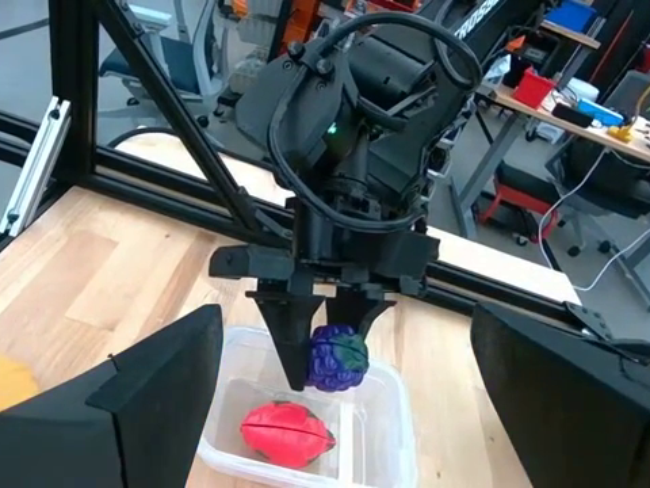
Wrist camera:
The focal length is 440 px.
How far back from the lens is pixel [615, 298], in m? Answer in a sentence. I'd estimate 2.52 m.
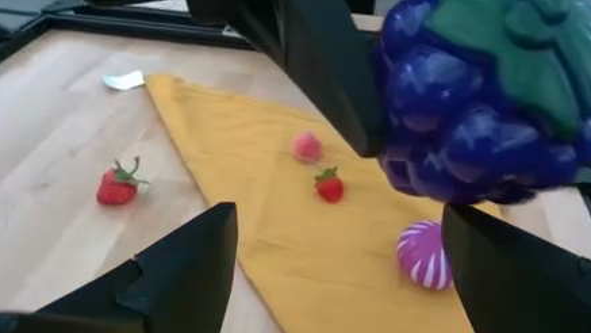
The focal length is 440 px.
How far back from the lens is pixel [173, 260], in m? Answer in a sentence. I'd estimate 0.07 m.
